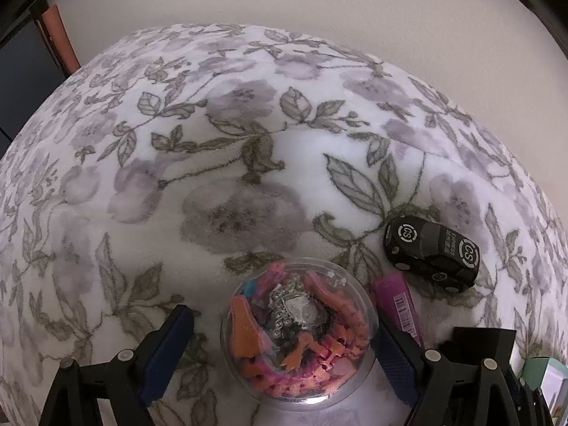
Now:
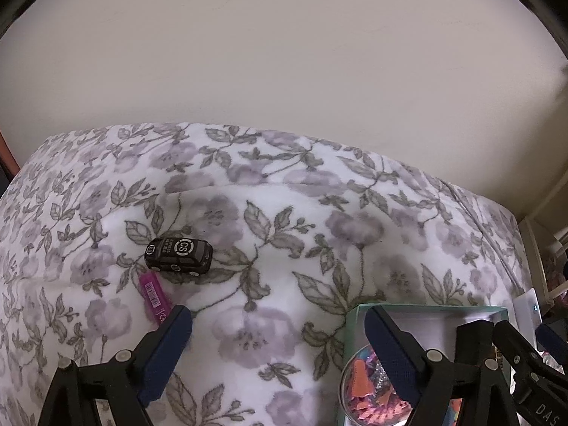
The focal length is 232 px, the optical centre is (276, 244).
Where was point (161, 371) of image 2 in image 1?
on the gripper
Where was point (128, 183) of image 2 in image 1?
[313, 96]
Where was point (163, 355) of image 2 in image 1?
on the gripper
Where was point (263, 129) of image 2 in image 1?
[468, 113]
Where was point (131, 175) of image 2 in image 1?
[316, 88]
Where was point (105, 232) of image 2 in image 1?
[278, 159]
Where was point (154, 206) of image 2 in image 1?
[382, 153]
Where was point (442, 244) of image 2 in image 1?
[565, 306]
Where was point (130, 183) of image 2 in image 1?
[318, 98]
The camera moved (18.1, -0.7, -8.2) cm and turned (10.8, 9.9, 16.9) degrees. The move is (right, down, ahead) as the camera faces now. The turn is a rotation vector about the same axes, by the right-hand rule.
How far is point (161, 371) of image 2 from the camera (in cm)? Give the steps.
Match in image 1: it moves with the camera, so can't triangulate
Estimated depth ≈ 7.2 cm
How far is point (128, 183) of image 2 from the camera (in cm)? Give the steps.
Match in image 1: (313, 96)
Lens distortion: too large to triangulate
Estimated depth ≈ 27.7 cm
